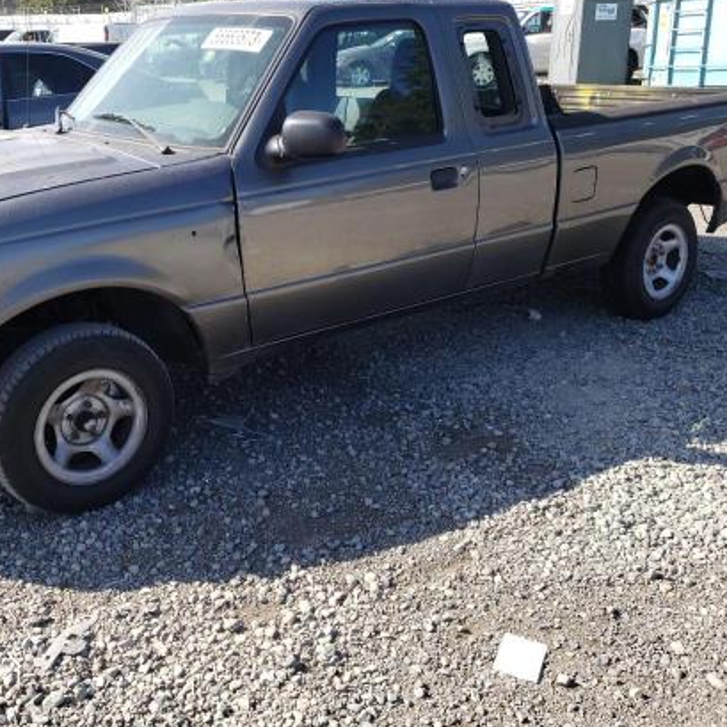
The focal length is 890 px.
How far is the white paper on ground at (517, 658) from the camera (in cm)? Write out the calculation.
Edge pixels: (497, 650), (544, 664)
True size ≈ 15.3 cm
Size in pixels = √((544 − 497)² + (664 − 650)²) = 49 px
Distance from the camera = focal length × true size ÷ size in pixels = 890 × 15.3 ÷ 49 = 277.9 cm
